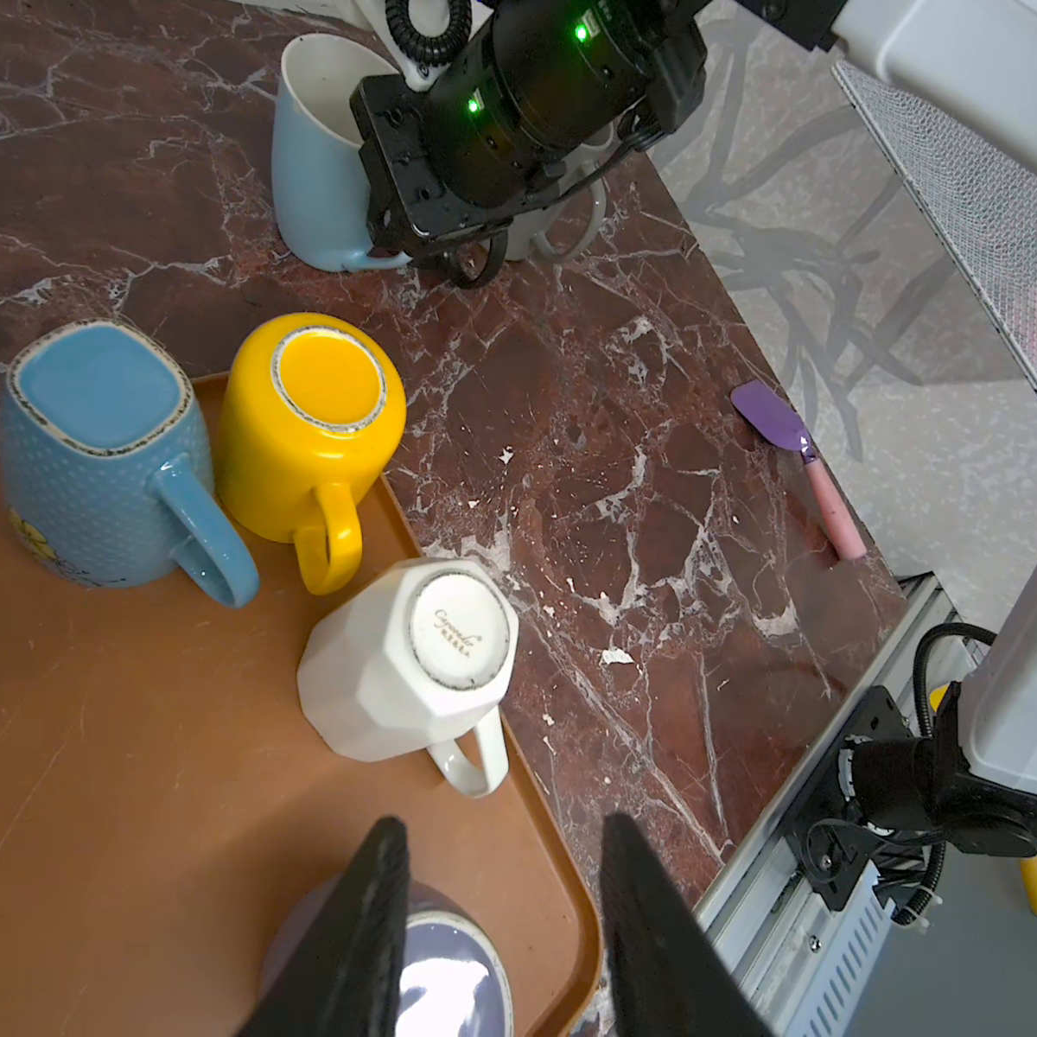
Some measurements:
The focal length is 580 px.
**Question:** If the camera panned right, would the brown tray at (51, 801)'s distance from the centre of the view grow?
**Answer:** yes

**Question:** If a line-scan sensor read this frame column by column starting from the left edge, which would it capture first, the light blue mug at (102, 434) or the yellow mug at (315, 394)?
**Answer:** the light blue mug

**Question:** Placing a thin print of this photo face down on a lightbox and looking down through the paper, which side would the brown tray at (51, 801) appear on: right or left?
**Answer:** right

